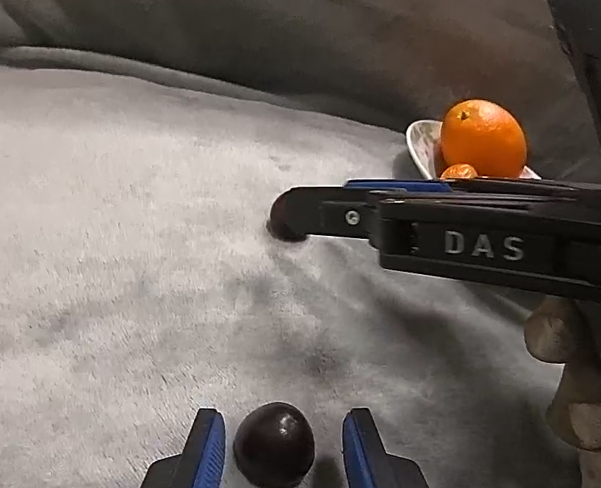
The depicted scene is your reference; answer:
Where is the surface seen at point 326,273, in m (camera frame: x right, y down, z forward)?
(0.012, 0.014, 0.209)

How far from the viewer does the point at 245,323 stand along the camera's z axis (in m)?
0.170

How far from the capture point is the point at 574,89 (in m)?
0.389

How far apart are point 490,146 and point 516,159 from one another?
0.027m

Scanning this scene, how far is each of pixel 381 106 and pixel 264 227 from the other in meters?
0.203

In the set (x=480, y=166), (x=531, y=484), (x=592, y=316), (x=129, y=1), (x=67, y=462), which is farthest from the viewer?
(x=480, y=166)

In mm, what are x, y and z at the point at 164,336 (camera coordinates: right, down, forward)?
(-48, 32, 151)

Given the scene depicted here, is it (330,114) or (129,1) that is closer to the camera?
(129,1)

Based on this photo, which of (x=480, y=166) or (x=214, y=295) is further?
(x=480, y=166)

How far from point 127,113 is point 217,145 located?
60mm

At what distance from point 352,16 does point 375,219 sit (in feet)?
0.754

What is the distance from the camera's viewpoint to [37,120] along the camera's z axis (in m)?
0.219

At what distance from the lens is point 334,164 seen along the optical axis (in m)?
0.289

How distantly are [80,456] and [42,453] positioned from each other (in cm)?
1.1

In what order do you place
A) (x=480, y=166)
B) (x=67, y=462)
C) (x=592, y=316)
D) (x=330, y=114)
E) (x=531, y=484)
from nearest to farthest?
(x=67, y=462) → (x=592, y=316) → (x=531, y=484) → (x=480, y=166) → (x=330, y=114)

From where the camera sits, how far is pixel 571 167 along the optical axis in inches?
18.19

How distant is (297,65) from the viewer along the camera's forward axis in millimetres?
326

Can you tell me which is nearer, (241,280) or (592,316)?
(592,316)

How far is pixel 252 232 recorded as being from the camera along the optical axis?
0.211 m

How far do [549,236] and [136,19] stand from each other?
0.948 ft

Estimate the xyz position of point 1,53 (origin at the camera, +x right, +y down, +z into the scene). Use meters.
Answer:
(-0.211, -0.146, 0.253)

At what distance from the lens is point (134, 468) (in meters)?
0.111

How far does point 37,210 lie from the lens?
172mm
